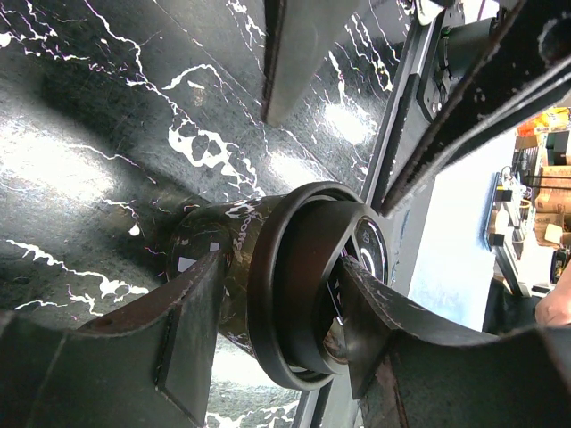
Looking through the camera, point (504, 276) is about 944 millimetres away.
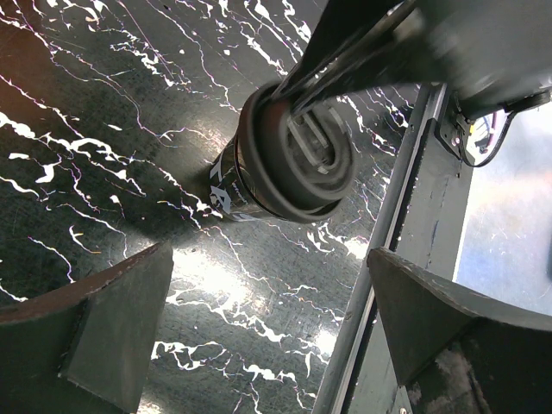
Looking through the camera, point (116, 314) is about 94 millimetres away.
